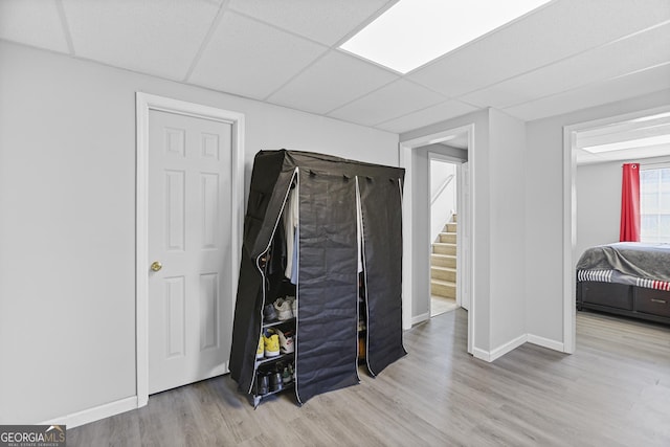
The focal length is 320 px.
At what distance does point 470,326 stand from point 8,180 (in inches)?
142

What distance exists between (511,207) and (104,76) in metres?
3.52

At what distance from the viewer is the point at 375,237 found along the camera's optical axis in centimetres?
275

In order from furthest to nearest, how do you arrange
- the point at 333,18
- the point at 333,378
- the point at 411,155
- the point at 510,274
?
the point at 411,155 > the point at 510,274 > the point at 333,378 > the point at 333,18

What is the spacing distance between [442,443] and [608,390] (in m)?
1.53

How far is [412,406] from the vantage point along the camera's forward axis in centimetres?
224

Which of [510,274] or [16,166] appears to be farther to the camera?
[510,274]

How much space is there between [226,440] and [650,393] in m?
3.02

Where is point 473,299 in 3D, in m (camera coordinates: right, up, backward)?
(1.31, -0.72, -3.07)

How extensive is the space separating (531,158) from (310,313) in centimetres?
279

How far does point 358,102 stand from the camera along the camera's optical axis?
277 centimetres

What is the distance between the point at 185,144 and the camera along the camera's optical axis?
2447 millimetres

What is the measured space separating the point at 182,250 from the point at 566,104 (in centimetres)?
345

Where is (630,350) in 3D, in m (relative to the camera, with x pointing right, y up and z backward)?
(2.87, -1.23, -3.15)

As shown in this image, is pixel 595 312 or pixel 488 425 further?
pixel 595 312

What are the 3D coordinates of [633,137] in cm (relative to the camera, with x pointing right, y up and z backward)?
(388, 112, -421)

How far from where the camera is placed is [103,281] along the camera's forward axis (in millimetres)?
2117

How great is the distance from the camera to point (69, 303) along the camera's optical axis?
2.01 meters

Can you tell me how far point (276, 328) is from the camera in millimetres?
2562

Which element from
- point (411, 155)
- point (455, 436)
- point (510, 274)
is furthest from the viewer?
point (411, 155)

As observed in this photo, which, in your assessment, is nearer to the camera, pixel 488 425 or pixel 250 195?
pixel 488 425

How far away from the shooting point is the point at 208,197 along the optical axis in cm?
255

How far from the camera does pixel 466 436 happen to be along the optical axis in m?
1.94
